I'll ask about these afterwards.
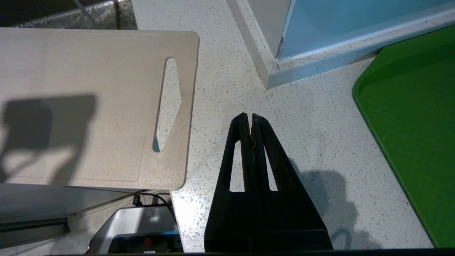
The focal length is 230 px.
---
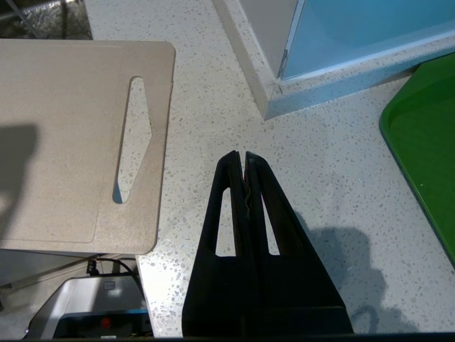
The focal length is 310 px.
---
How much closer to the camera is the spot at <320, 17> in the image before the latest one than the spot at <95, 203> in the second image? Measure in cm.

5.9 cm

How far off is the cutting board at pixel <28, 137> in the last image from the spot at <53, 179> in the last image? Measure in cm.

6.2 cm

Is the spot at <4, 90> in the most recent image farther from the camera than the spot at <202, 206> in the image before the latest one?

Yes

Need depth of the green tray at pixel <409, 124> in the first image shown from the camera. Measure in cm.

32.7 cm

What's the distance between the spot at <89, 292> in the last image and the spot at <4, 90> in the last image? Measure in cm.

82.6 cm

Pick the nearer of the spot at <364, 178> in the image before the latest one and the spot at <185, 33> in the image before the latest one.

The spot at <364, 178> in the image before the latest one

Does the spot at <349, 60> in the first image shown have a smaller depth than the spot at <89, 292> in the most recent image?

Yes

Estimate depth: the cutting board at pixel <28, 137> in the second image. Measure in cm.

33.4 cm

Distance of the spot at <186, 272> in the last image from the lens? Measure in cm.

29.4 cm

